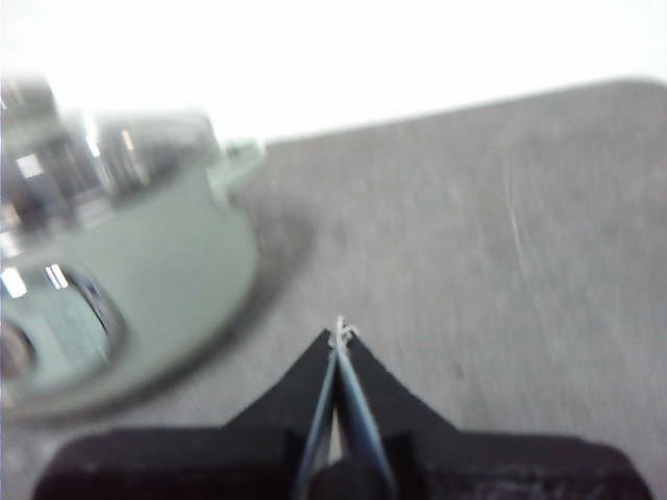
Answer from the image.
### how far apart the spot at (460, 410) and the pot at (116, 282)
About 21.4 cm.

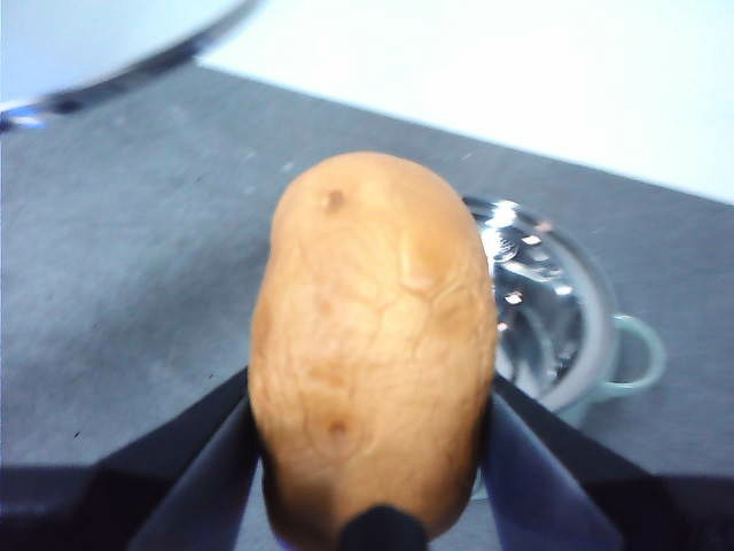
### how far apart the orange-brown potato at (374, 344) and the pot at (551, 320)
About 38.7 cm.

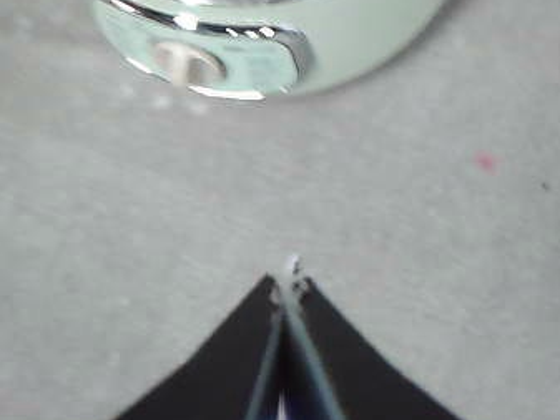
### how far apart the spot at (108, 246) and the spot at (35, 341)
About 6.7 cm.

